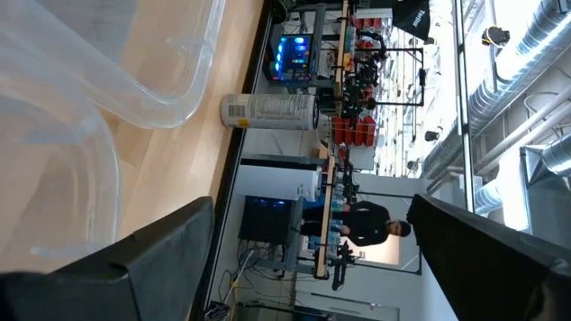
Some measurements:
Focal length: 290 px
What distance separates the spot at <476, 299> from the camera (m)? 0.08 metres
For this photo, is the spot at <504, 36> or the spot at <402, 151> closer to the camera? The spot at <504, 36>
Estimate the real-world distance between the spot at <476, 299> and the spot at <544, 195>. In m, please. 3.43 metres
What's the distance from my viewpoint to the spot at <544, 195> (m)? 2.63 metres
Find the depth of the spot at <418, 153>. In m, please. 4.50 metres
How far is the spot at <290, 231> from me, looking through this camera (m)? 2.97 metres
In this picture, how far from the camera is the spot at <43, 206> (m)? 0.21 metres
